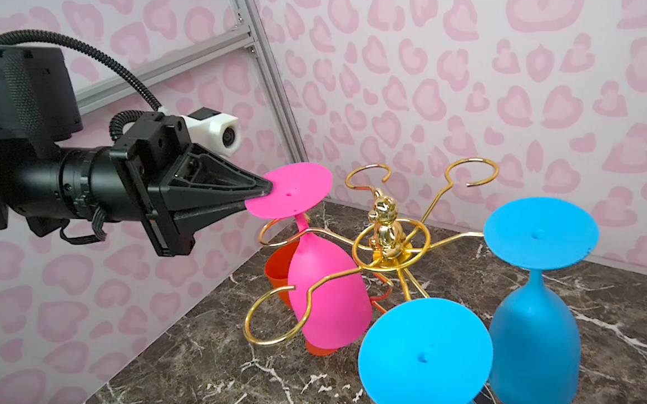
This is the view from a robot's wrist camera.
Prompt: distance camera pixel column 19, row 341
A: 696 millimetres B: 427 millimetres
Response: A: 696 millimetres

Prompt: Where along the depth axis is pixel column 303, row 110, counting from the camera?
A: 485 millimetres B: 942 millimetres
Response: B: 942 millimetres

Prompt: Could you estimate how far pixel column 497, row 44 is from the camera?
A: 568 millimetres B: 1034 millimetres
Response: A: 568 millimetres

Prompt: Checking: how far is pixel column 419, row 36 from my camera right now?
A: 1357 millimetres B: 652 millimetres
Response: B: 652 millimetres

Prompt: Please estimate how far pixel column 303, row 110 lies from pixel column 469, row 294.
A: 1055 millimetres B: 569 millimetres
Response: B: 569 millimetres

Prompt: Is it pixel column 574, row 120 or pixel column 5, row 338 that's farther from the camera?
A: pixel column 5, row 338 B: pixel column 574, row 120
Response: A: pixel column 5, row 338

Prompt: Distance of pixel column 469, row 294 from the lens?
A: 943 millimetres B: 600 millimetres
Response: B: 600 millimetres

